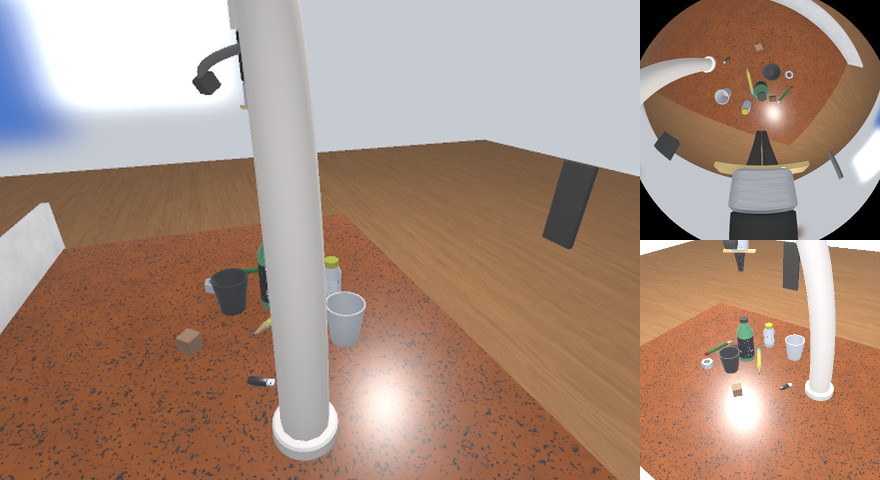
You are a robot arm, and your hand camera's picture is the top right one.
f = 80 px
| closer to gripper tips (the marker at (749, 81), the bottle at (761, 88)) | The bottle |
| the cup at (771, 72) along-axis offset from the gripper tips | 12.9 inches |
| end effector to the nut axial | 12.7 inches |
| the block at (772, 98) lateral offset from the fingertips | Right by 2.6 inches |
